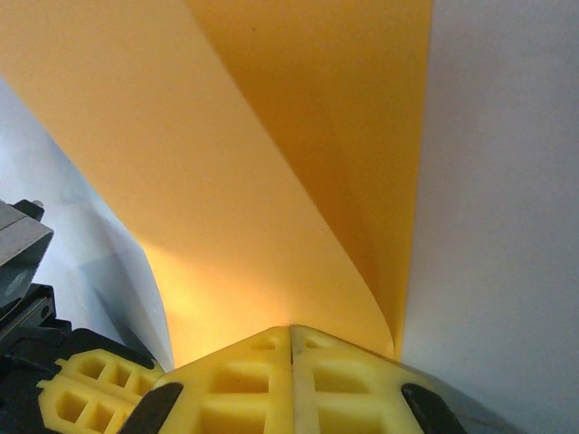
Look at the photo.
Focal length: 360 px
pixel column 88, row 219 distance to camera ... 18.1cm.
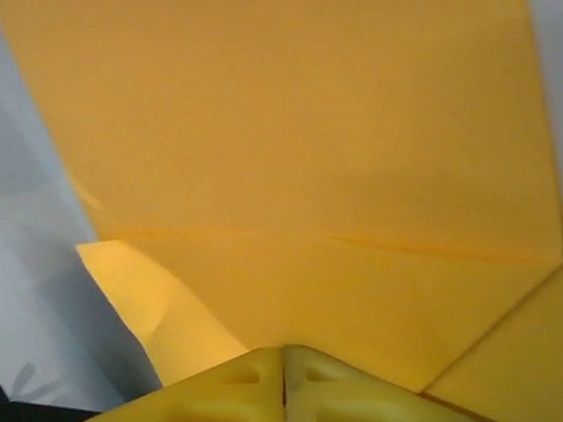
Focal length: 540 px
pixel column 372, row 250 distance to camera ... 7.3cm.
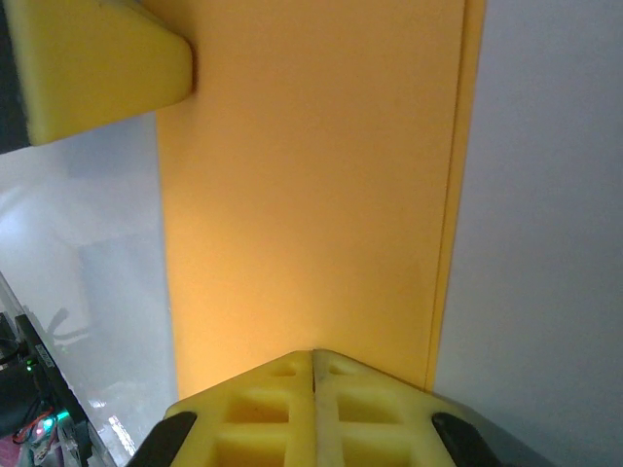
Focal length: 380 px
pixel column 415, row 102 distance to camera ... 6.2cm.
